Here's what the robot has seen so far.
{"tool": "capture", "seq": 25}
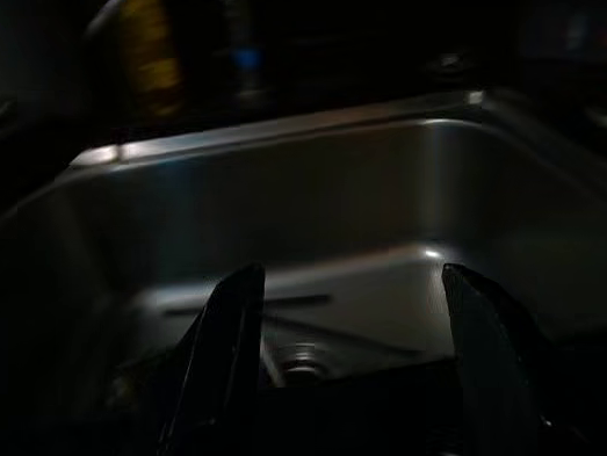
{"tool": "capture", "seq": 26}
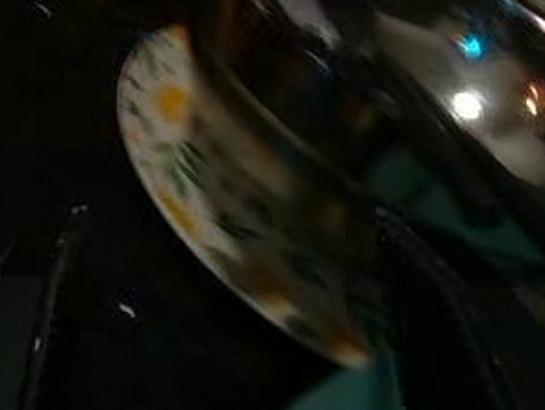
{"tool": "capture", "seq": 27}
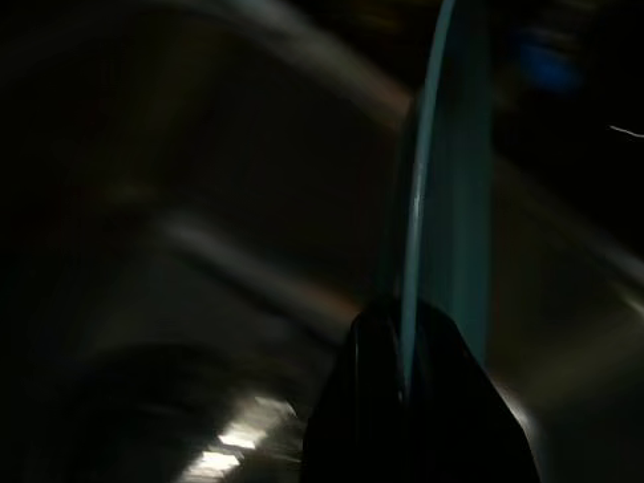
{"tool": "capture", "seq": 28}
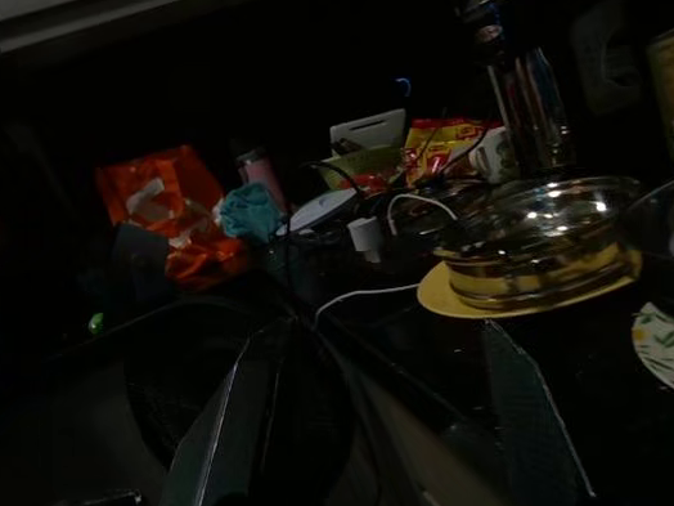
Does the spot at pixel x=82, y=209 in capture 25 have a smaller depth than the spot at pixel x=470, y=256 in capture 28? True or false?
false
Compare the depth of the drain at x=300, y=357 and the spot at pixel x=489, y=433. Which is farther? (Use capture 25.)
the drain at x=300, y=357
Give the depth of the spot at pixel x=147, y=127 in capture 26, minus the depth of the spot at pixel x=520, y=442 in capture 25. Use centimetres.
18.3 cm
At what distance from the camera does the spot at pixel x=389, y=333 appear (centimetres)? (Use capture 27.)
about 8.8 cm
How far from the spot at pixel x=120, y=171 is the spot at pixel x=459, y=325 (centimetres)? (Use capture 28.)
about 93.7 cm
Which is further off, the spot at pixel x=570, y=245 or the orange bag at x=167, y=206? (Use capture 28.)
the orange bag at x=167, y=206
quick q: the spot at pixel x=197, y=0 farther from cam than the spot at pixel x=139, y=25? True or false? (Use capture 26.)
false
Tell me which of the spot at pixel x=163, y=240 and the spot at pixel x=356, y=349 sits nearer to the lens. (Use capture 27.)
the spot at pixel x=356, y=349
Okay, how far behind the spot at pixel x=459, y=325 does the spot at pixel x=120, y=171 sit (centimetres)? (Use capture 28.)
about 71.3 cm
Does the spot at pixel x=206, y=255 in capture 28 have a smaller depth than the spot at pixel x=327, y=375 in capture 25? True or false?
false
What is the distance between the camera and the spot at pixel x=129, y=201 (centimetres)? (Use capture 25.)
about 51.1 cm
